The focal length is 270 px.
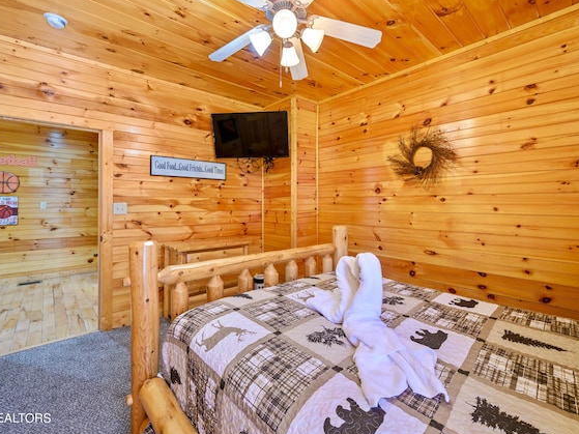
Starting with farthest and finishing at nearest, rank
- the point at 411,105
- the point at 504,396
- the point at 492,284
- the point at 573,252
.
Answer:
the point at 411,105 → the point at 492,284 → the point at 573,252 → the point at 504,396

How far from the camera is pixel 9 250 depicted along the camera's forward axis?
13.9ft

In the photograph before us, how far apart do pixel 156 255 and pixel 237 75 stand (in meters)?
2.25

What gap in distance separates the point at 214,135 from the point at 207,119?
261 mm

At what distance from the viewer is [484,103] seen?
7.00ft

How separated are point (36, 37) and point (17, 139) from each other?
304 centimetres

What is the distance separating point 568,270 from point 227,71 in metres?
3.23

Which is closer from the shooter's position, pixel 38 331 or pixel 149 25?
pixel 149 25

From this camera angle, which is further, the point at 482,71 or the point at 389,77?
the point at 389,77

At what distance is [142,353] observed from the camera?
1200 millimetres

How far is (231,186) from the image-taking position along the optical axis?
354 centimetres

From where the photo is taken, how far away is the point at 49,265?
4.57 metres

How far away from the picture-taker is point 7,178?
419 cm

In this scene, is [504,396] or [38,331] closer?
[504,396]

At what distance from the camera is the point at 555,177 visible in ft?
6.06

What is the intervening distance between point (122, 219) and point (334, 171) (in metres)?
2.36

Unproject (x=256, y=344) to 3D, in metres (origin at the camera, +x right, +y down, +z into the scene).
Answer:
(-0.13, 0.48, 1.02)

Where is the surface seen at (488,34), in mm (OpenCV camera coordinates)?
(1523, -1395, 2064)

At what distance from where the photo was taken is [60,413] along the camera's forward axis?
1.64 meters

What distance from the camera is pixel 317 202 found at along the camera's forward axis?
3439 millimetres

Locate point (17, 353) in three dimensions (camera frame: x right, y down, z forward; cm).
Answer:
(-228, 114, 226)

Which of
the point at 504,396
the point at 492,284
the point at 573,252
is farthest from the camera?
the point at 492,284

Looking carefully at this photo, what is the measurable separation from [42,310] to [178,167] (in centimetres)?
237
